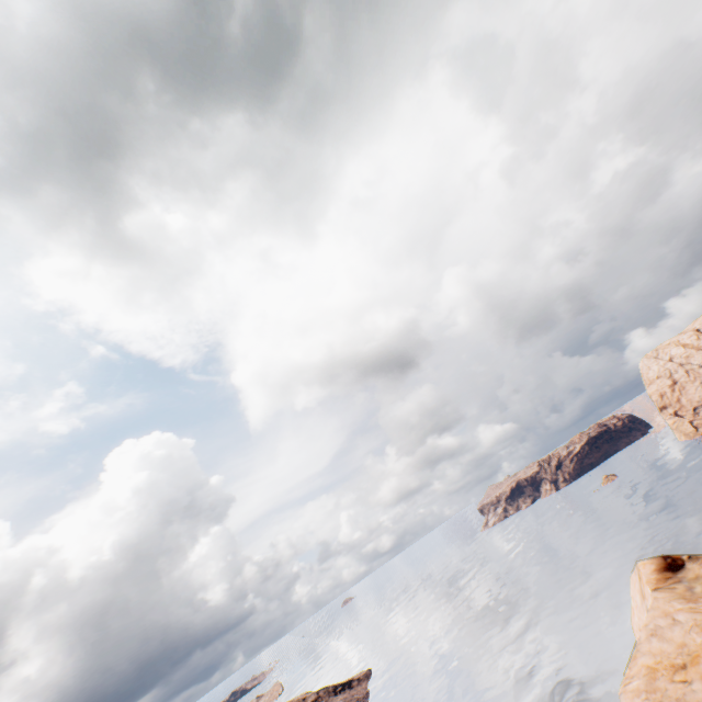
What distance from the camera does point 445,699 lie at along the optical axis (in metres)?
62.5

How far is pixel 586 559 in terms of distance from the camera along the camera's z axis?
259 ft

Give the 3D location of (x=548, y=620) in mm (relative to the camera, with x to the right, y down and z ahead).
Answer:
(36735, 49963, 65125)

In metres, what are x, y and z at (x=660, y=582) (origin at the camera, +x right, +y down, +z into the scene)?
(13.52, 10.12, 15.31)

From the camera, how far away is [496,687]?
56.4 meters

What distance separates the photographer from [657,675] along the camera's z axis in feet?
38.2

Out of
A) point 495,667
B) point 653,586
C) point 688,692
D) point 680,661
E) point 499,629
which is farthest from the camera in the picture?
point 499,629

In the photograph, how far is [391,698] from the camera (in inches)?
3024

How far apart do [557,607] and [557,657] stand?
16482mm

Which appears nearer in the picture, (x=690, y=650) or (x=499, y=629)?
(x=690, y=650)

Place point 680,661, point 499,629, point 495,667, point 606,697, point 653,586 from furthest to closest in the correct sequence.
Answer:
1. point 499,629
2. point 495,667
3. point 606,697
4. point 653,586
5. point 680,661

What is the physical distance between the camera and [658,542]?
66.1 m

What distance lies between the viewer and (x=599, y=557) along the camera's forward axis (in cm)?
7569

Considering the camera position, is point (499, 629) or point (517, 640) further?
point (499, 629)

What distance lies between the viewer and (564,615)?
63.2 meters

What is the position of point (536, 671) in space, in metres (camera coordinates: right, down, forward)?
(28.35, 48.93, 53.53)

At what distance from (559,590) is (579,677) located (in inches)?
1188

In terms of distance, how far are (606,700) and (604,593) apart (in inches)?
1004

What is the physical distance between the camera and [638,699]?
37.9 ft

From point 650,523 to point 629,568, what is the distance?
1779 centimetres

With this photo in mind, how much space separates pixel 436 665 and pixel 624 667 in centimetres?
4803

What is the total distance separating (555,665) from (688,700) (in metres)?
59.2

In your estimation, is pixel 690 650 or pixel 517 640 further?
pixel 517 640
